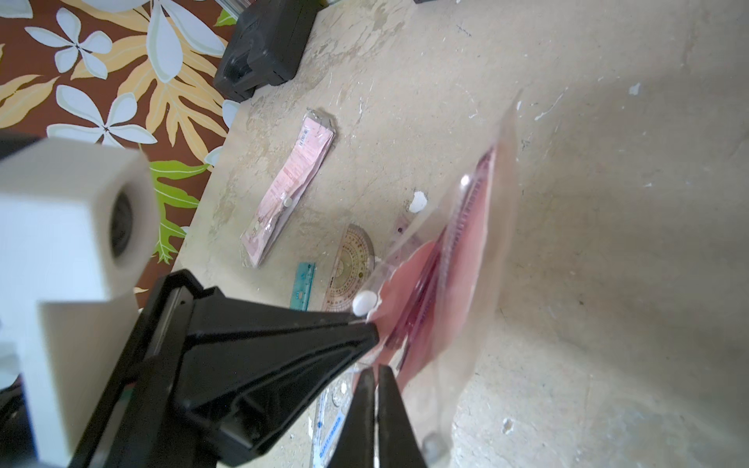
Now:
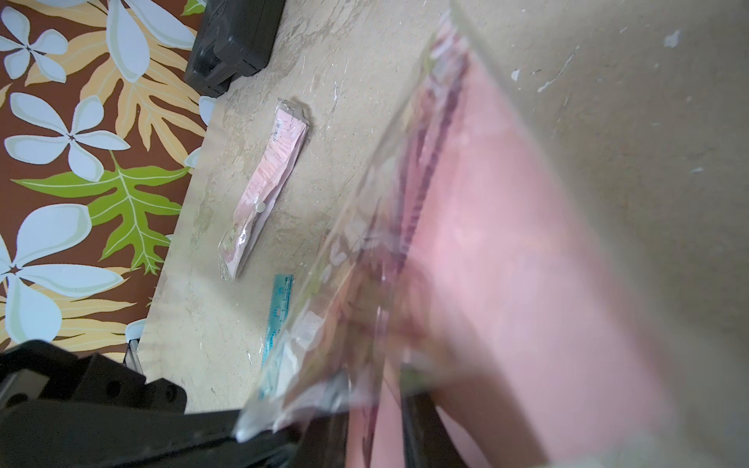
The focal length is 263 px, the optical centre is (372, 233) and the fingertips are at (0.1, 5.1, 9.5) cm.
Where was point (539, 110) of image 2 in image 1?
[535, 135]
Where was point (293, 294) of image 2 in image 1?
[316, 279]
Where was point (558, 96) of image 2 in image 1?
[550, 124]
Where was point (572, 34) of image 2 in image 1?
[563, 78]
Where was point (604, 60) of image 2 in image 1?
[586, 100]
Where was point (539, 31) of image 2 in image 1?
[538, 73]
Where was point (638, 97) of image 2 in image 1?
[609, 129]
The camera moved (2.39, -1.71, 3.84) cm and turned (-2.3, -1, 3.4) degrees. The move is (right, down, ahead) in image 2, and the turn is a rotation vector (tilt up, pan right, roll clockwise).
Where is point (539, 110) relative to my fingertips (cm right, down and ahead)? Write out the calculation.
Match in image 1: (535, 135)
Lens distortion: small
With the camera's turn undone = (535, 135) rotated by (2.3, 1, -3.4) degrees = (538, 112)
Shift in y = 112 − 110 = 2 px, too small to triangulate
Estimated depth ≈ 16.3 cm
Right of the camera ≈ 10.4 cm
Down from the camera ≈ -7.1 cm
Offset = (right, down, depth) − fingertips = (10.4, -7.1, 16.3) − (0.1, 5.1, 9.5) = (10.3, -12.2, 6.8) cm
Is that point where the fingertips would close? no
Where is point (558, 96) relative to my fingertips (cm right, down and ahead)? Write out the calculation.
Match in image 1: (550, 124)
Lens distortion: small
With the camera's turn undone = (550, 124) rotated by (2.3, 1, -3.4) degrees = (553, 99)
Shift in x = 553 − 558 = -5 px, too small to triangulate
Estimated depth ≈ 15.8 cm
Right of the camera ≈ 11.2 cm
Down from the camera ≈ -7.7 cm
Offset = (right, down, depth) − fingertips = (11.2, -7.7, 15.8) − (0.1, 5.1, 9.5) = (11.1, -12.8, 6.3) cm
Is that point where the fingertips would close? no
